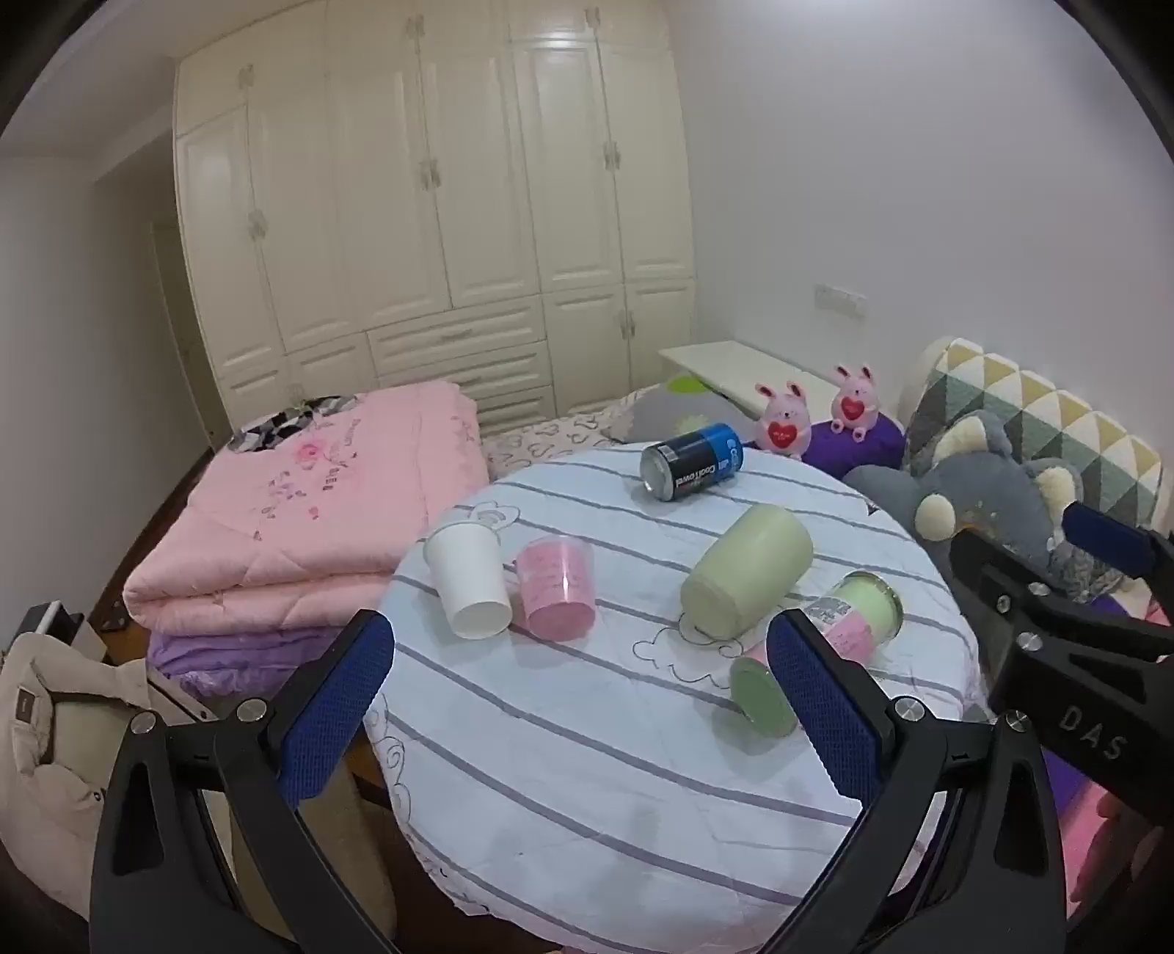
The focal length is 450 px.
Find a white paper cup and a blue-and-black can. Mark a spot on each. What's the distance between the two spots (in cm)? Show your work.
White paper cup: at (462, 555), depth ≈ 36.5 cm
Blue-and-black can: at (682, 465), depth ≈ 47.7 cm
Difference in the image plane ≈ 22.3 cm
Depth difference = 47.7 − 36.5 = 11.2 cm
Distance = √(difference in the image plane² + depth difference²) = √(22.3² + 11.2²) = 25.0 cm
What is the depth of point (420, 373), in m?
1.874
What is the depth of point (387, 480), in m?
0.952
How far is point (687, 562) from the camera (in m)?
0.416
